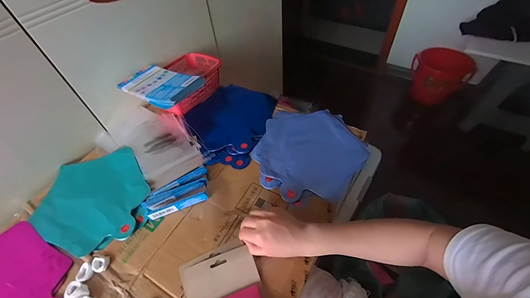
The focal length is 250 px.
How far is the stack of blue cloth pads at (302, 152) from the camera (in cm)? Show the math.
Edge pixels: (250, 154), (369, 154)
Real size ≈ 27.0 cm
Size in pixels = 369 − 250 = 119 px
Distance = focal length × real size / size in pixels = 250 × 27.0 / 119 = 56.7 cm
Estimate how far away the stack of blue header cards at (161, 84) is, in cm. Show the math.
Edge pixels: (117, 87), (205, 82)
Real size ≈ 21.3 cm
Size in pixels = √((205 − 117)² + (87 − 82)²) = 88 px
Distance = focal length × real size / size in pixels = 250 × 21.3 / 88 = 60.5 cm
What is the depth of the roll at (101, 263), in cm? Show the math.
Edge pixels: (91, 263), (109, 263)
Real size ≈ 3.1 cm
Size in pixels = 109 − 91 = 18 px
Distance = focal length × real size / size in pixels = 250 × 3.1 / 18 = 43.1 cm
